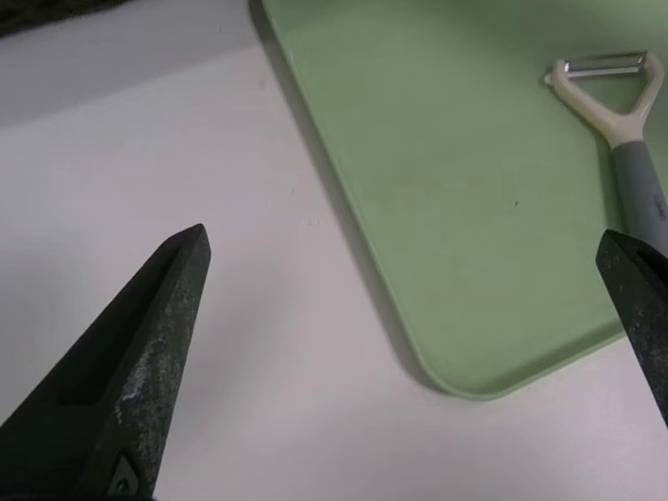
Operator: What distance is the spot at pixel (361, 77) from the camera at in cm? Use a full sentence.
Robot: Relative to the camera, the spot at pixel (361, 77) sits at a depth of 29.5 centimeters.
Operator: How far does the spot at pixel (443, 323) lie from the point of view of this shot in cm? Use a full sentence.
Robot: The camera sees the spot at pixel (443, 323) at a depth of 26.7 centimeters.
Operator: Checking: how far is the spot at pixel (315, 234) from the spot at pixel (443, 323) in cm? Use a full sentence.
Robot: The distance from the spot at pixel (315, 234) to the spot at pixel (443, 323) is 8.0 centimeters.
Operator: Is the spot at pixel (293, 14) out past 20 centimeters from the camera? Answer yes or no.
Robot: Yes
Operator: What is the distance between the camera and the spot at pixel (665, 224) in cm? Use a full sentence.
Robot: The spot at pixel (665, 224) sits 26.2 centimeters from the camera.
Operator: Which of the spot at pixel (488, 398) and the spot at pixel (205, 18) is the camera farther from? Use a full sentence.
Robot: For the spot at pixel (488, 398) versus the spot at pixel (205, 18), the deeper object is the spot at pixel (205, 18).
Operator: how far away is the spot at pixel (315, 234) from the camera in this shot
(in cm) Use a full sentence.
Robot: From the viewpoint of this photo, the spot at pixel (315, 234) is 27.6 centimeters away.
